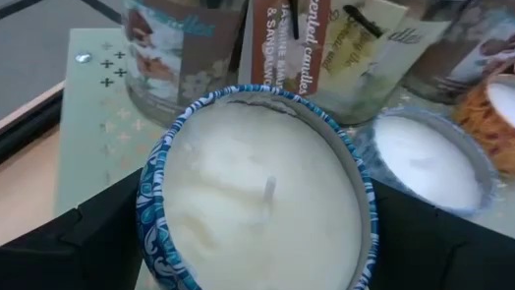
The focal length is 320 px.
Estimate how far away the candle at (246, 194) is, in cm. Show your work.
True span ≈ 6.2 cm
Endpoints: (138, 194), (374, 194)
Span in pixels = 374 - 138 = 236 px
Distance = focal length · true span / span in pixels = 320 · 6.2 / 236 = 8.4 cm
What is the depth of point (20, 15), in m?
1.721
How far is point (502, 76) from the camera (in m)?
0.199
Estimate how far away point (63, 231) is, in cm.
6.3
